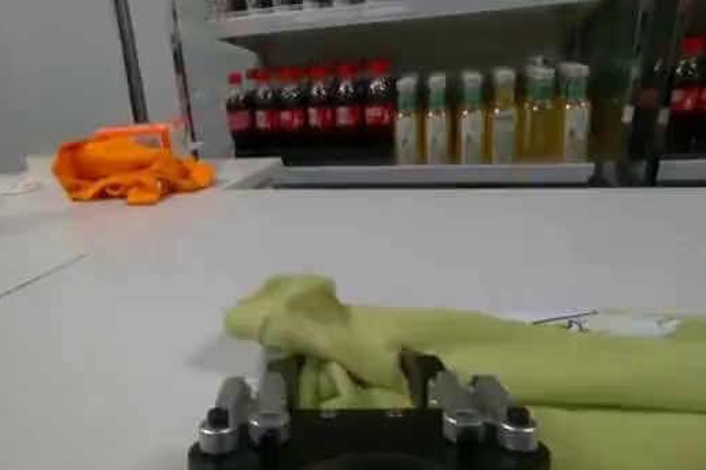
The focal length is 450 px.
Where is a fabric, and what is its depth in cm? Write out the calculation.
Pixel: (103, 167)
Edge pixels: (54, 166), (212, 175)
Apparent size = √((212 - 54)² + (175 - 166)²) = 158 px
True size ≈ 24.0 cm
Distance = focal length · true size / apparent size = 450 · 24.0 / 158 = 68.4 cm
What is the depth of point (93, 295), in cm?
33.5
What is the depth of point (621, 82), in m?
0.867
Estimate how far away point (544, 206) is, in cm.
48.1
